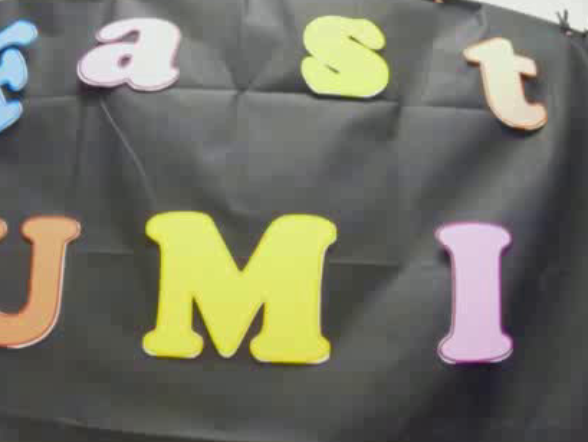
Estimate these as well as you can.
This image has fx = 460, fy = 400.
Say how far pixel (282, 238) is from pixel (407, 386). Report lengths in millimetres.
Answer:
401 millimetres.
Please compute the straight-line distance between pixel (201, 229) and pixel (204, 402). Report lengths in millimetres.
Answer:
373 millimetres.
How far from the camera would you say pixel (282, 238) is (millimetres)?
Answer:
872 millimetres.
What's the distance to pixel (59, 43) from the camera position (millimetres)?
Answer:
970 millimetres.
